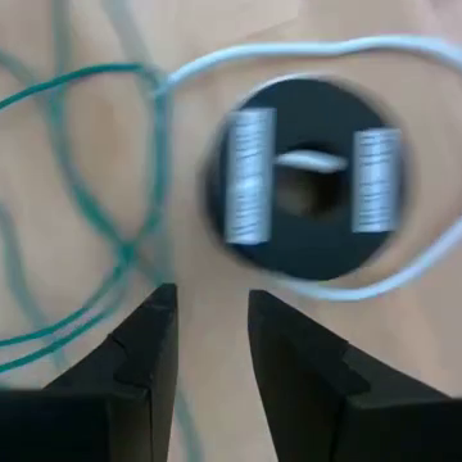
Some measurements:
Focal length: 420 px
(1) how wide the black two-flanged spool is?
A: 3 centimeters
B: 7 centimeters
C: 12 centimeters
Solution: B
